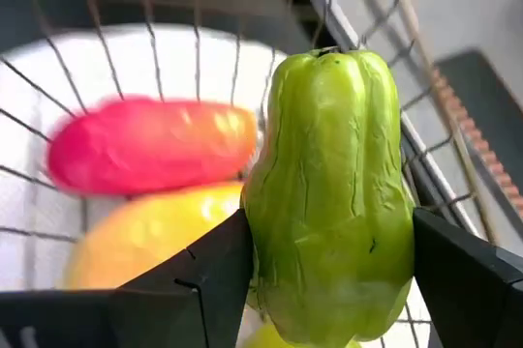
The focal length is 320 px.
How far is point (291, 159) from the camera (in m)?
0.084
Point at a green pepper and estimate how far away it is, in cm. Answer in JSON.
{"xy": [329, 184], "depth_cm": 8.2}
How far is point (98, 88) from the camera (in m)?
0.233
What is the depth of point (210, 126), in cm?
19.3
